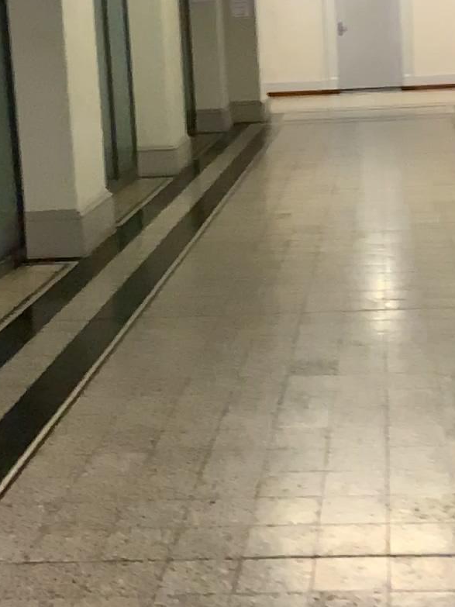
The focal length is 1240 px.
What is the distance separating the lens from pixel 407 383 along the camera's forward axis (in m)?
4.76

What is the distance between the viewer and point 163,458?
419 centimetres

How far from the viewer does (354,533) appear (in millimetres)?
3536

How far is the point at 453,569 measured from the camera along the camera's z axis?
3.29 m

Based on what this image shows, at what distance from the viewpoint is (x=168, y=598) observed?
326 cm
